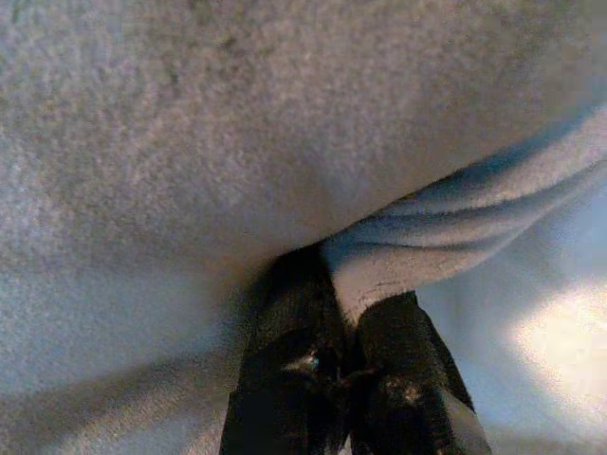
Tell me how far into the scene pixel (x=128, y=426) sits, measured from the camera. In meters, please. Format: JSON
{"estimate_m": 0.092}
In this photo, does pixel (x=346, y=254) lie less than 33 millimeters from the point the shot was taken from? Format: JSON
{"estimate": false}
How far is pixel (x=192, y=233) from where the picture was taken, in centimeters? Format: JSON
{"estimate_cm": 6.0}
